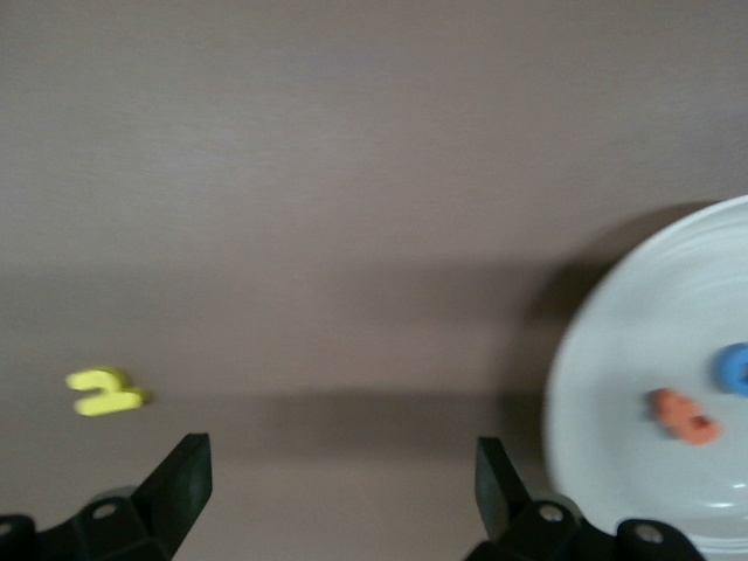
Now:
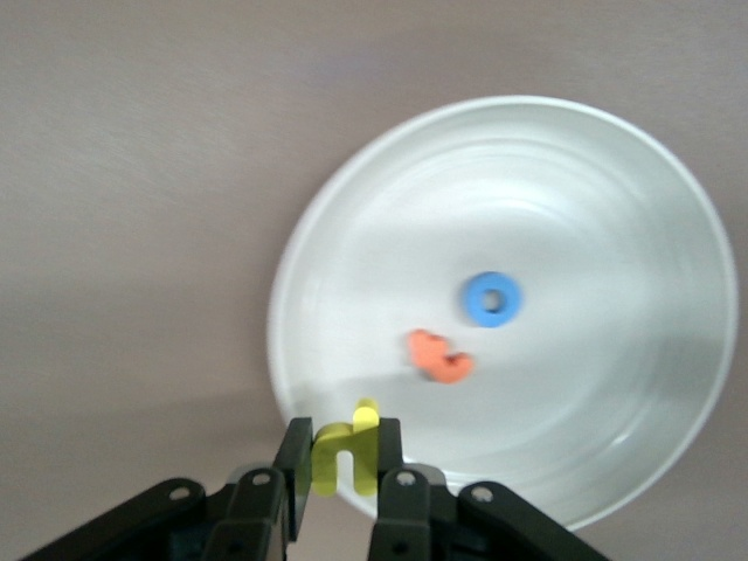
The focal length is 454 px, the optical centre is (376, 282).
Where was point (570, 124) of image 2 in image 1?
out of view
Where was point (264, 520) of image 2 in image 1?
on the gripper
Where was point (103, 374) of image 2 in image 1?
[358, 395]
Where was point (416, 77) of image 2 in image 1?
[701, 155]
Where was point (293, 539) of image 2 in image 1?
on the gripper
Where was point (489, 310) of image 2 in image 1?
[744, 379]
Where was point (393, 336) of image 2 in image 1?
[641, 392]
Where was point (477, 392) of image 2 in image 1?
[715, 457]
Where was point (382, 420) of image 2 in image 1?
on the gripper
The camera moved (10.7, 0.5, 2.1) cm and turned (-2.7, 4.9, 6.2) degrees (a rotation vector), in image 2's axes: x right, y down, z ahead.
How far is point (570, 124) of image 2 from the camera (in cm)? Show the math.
Match in image 1: out of view, so can't triangulate
Depth ≈ 17.9 cm
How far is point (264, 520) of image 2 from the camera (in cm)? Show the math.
Match in image 1: it moves with the camera, so can't triangulate
Depth ≈ 9.7 cm
